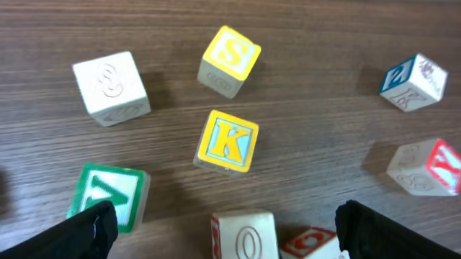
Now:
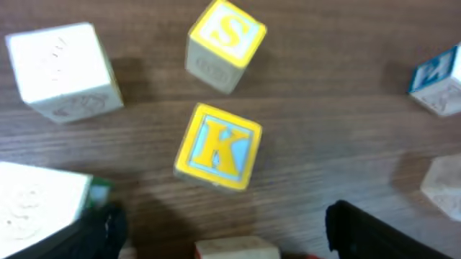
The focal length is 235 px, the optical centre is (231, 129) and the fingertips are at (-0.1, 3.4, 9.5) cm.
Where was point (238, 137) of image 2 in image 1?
[241, 134]
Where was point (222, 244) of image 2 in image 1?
[232, 212]
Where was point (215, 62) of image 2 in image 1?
[222, 76]
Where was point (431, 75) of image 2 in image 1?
[396, 79]
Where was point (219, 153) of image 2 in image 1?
[228, 146]
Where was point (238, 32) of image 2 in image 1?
[239, 52]
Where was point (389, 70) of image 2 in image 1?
[364, 74]
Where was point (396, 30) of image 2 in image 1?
[371, 40]
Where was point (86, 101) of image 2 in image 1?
[126, 109]
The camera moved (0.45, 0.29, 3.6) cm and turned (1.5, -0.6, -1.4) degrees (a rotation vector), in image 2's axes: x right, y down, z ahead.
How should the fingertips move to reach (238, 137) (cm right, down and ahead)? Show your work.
Match in image 1: (241, 134)
Lens distortion: small
Without the rotation = (241, 134) rotated by (-1.5, 0.6, 1.4) degrees = (243, 140)
Disparity in x = 243 − 238 = 5 px, too small to triangulate
Depth by eye ≈ 10.0 cm
Right of the camera = (x − centre x) × depth / focal length = (238 − 231) × 10.0 / 235 = 0.3 cm
Down from the camera = (y − centre y) × depth / focal length = (137 − 129) × 10.0 / 235 = 0.3 cm
Offset = (right, down, depth) − fingertips = (0.3, 0.3, 10.0) − (-0.1, 3.4, 9.5) = (0.4, -3.1, 0.5) cm
Is that point where the fingertips would close? no
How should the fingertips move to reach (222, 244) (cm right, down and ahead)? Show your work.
Match in image 1: (232, 212)
Lens distortion: small
Without the rotation = (232, 212) rotated by (-1.5, 0.6, 1.4) degrees = (232, 219)
Disparity in y = 219 − 244 = -25 px
Pixels from centre = 219 − 129 = 90 px
Depth = (focal length × move down − pixels from centre × move ahead) / disparity = (235 × 0.29 − 90 × 3.6) / (-25) = (68.15 − 324) / (-25) = -255.85 / (-25) = 10.2 cm
Right of the camera = (x − centre x) × depth / focal length = (222 − 231) × 10.2 / 235 = -0.4 cm
Down from the camera = (y − centre y) × depth / focal length = (244 − 129) × 10.2 / 235 = 5.0 cm
Offset = (right, down, depth) − fingertips = (-0.4, 5.0, 10.2) − (-0.1, 3.4, 9.5) = (-0.3, 1.6, 0.7) cm
Is that point where the fingertips would close? maybe
